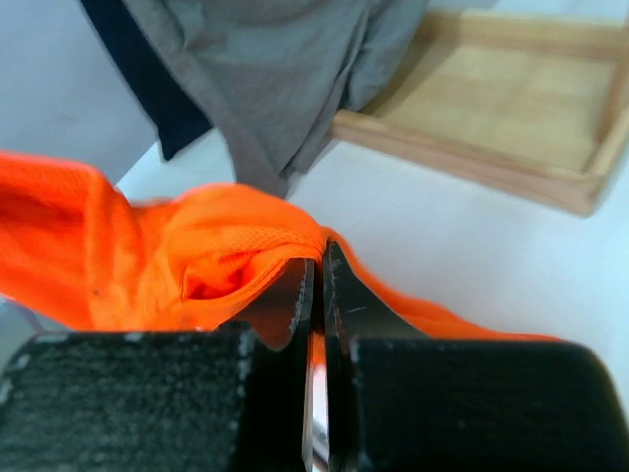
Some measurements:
Looking at this photo, is pixel (135, 298) or pixel (579, 126) farther from where the picture was taken? -> pixel (579, 126)
Give me the direct distance from pixel (548, 86) to the cloth @ (236, 260). I need it in millimetres. No need to be exact. -> 511 millimetres
Pick the nearer of pixel (191, 53) and pixel (552, 79). -> pixel (191, 53)
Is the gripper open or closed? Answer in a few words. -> Closed, or very nearly so.
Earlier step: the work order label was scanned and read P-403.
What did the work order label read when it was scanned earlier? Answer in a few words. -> It read P-403.
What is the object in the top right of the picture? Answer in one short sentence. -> It is a shallow wooden tray with raised edges.
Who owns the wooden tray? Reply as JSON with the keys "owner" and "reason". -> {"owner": null, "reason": "The photo can't show who owns the tray."}
camera to the cloth @ (236, 260) distance pls
I need it in millimetres. No need to be exact. -> 170 millimetres
